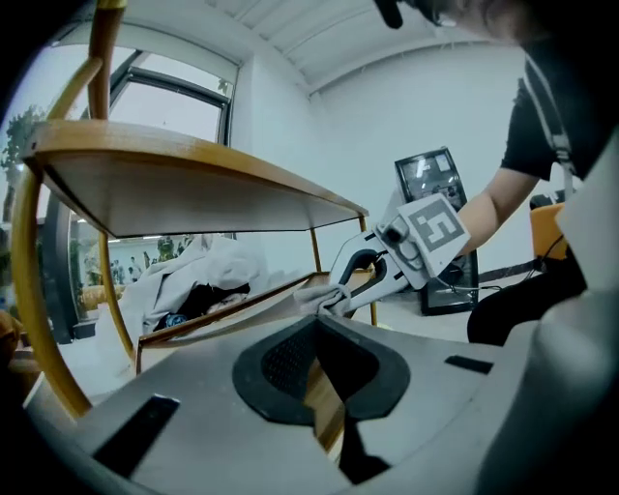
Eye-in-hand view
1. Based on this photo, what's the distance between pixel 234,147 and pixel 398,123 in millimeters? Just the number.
1478
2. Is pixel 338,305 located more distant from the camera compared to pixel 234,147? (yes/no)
No
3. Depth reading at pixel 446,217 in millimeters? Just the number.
133
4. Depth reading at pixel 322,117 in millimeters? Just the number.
1424
